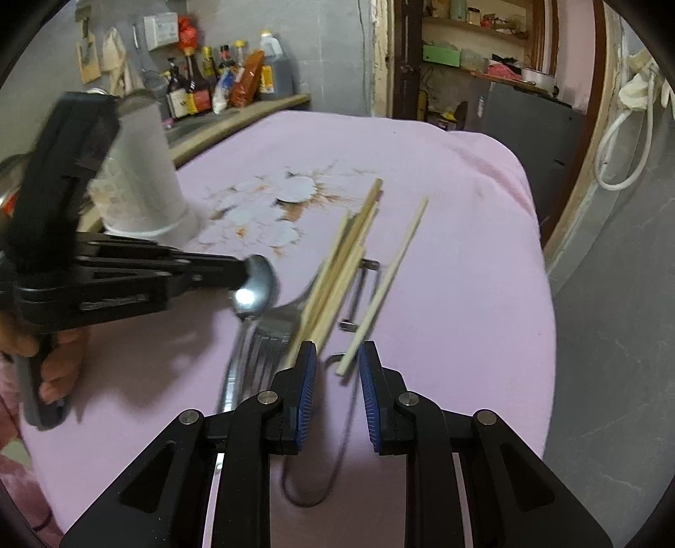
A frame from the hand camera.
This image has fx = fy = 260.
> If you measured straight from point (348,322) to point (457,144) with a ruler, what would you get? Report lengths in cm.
31.8
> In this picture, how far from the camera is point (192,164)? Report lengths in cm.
33.7
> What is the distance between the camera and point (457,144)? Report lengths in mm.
305
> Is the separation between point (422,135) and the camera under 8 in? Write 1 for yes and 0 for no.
0
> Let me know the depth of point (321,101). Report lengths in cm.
68.7
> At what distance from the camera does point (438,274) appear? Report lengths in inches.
6.7
